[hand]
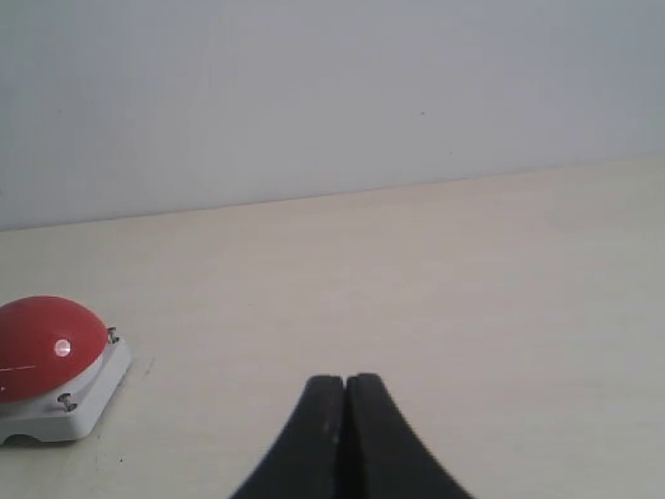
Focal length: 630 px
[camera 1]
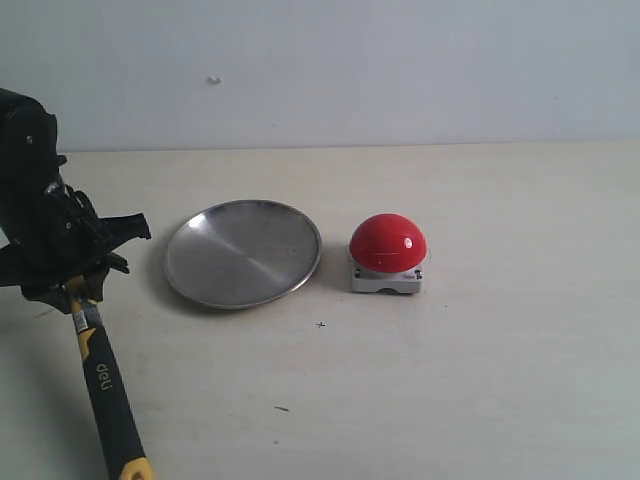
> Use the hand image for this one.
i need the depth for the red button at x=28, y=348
approximately 15.3 in
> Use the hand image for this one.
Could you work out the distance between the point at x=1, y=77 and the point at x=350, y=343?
approximately 16.8 in
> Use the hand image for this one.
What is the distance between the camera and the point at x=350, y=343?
approximately 17.7 in
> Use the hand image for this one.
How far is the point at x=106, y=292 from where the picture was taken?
approximately 21.9 in
